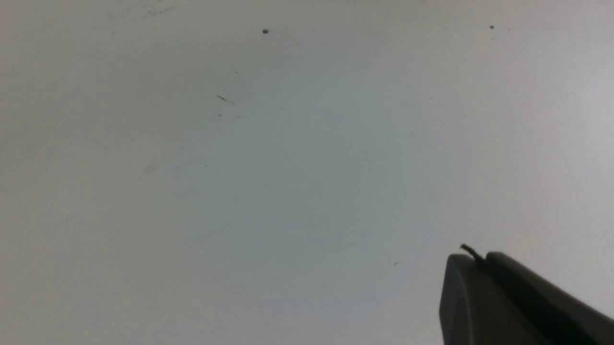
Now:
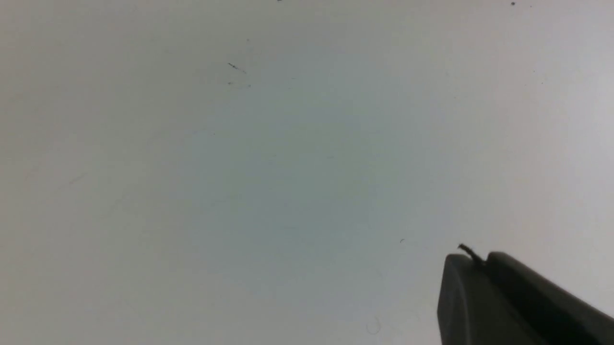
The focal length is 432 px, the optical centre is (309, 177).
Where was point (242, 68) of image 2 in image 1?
[232, 100]
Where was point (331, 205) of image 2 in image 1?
[324, 231]
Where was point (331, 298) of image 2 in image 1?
[327, 325]
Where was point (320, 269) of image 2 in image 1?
[315, 296]
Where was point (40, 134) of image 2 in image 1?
[34, 173]
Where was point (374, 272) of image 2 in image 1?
[369, 297]
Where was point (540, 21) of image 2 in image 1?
[519, 44]
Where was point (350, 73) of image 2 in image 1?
[337, 101]
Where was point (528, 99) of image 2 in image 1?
[512, 120]
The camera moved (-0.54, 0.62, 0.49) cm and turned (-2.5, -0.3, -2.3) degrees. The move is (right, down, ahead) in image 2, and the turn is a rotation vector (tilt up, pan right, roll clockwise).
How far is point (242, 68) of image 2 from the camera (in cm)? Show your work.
Same point in image 1: (232, 100)
Lens distortion: small
With the camera's turn undone = (232, 100) rotated by (2.5, 0.3, 2.3) degrees = (237, 77)
Disparity in y = 77 - 68 = 9 px, too small to triangulate
Depth ~ 32.7 cm
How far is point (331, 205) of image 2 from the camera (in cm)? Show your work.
Same point in image 1: (324, 231)
Lens distortion: small
With the camera's turn undone = (324, 231) rotated by (2.5, 0.3, 2.3) degrees = (324, 213)
Disparity in y = 213 - 205 = 8 px, too small to triangulate
Depth ~ 32.1 cm
